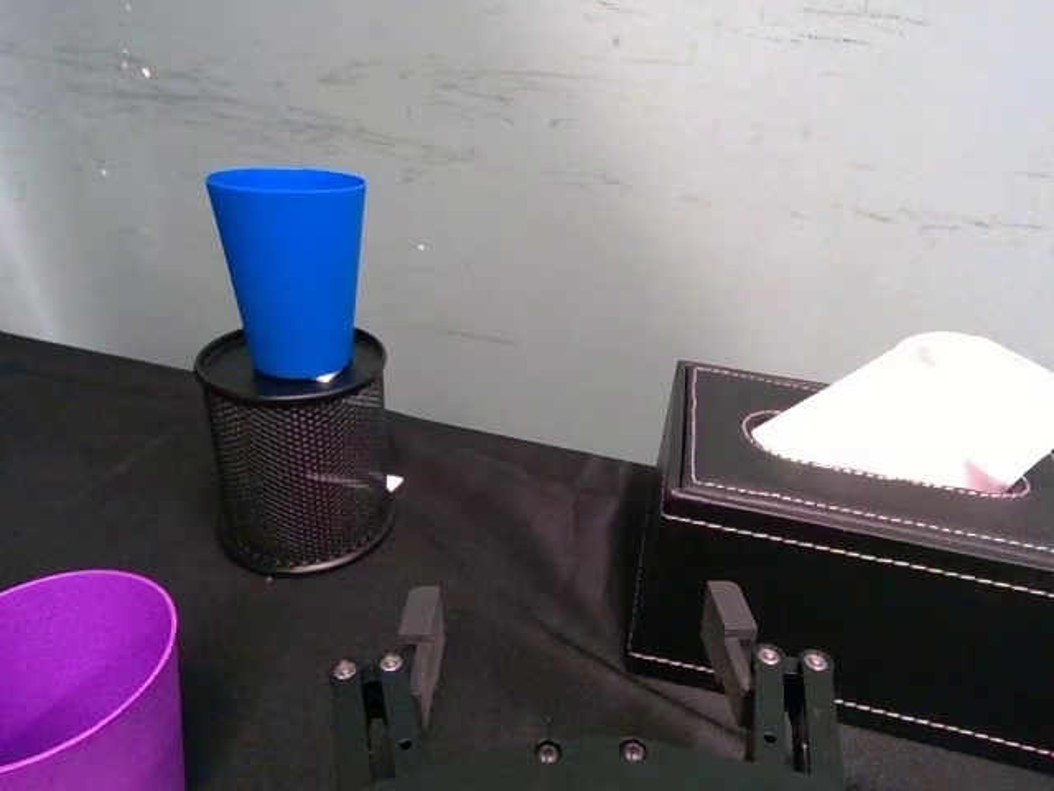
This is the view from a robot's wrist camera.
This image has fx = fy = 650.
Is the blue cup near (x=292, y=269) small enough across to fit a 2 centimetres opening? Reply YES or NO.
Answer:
NO
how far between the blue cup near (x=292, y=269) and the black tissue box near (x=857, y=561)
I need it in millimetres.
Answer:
Approximately 235 millimetres.
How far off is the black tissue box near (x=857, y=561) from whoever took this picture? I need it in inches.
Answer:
Maybe 8.7 inches.
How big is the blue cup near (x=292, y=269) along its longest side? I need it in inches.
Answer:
Probably 3.8 inches.
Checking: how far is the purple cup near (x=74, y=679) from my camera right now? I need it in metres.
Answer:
The camera is 0.200 metres from the purple cup near (x=74, y=679).
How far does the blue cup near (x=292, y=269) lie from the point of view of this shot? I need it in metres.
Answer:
Approximately 0.256 metres.
